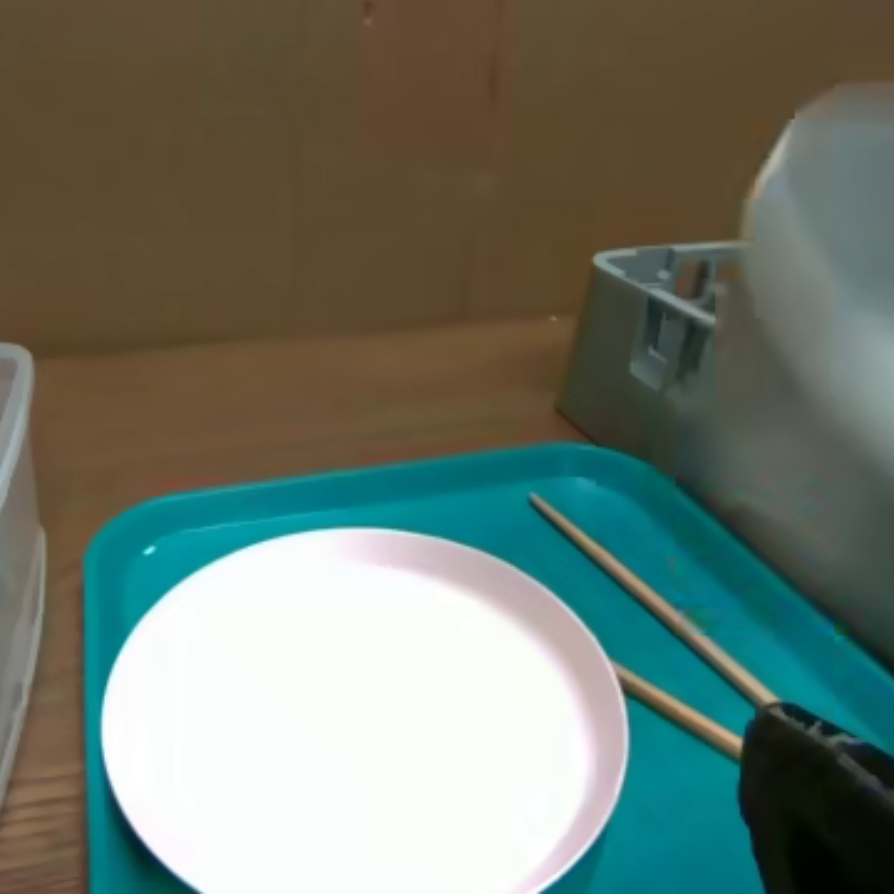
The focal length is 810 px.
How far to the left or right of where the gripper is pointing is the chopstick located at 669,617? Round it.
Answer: right by 14 cm
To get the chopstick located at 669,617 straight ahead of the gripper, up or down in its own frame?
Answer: down
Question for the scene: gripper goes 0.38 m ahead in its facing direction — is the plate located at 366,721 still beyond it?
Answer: nope
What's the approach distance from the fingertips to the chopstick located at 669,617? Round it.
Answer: ~22 cm
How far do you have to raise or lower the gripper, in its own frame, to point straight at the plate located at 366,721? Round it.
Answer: down by 15 cm
